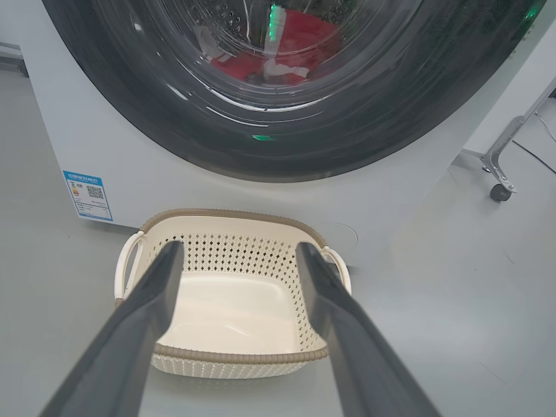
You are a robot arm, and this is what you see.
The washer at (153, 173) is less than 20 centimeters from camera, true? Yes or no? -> No.
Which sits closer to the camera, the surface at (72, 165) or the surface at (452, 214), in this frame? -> surface at (72, 165)
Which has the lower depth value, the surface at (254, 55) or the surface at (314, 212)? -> surface at (254, 55)
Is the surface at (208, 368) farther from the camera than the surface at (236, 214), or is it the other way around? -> surface at (236, 214)
